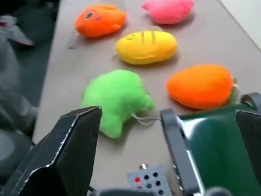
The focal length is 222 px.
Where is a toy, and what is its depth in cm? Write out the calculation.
Location: (99, 21)
Edge pixels: (74, 24), (126, 16)
Apparent span = √((126 − 74)² + (24 − 16)²) = 53 px
Actual span ≈ 10.7 cm
Depth = focal length × actual span ÷ apparent span = 222 × 10.7 ÷ 53 = 44.8 cm
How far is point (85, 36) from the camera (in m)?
0.45
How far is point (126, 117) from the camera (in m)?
0.29
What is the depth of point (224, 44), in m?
0.41
